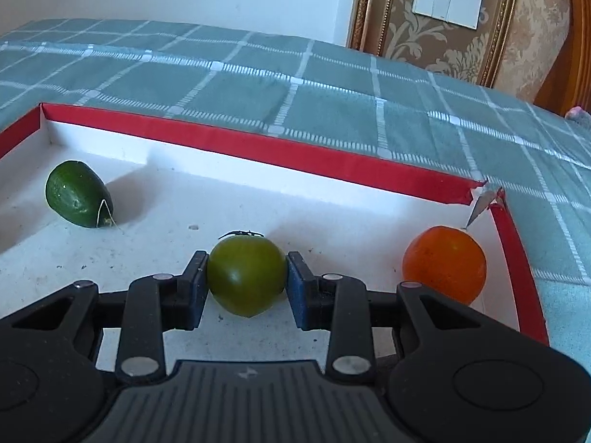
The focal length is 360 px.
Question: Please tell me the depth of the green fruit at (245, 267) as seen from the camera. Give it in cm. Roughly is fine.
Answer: It's roughly 13cm from the lens.

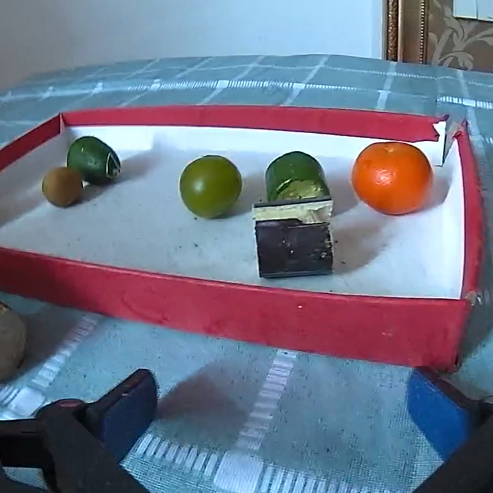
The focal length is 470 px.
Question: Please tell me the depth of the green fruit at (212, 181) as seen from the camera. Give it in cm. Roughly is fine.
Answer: It's roughly 25cm from the lens.

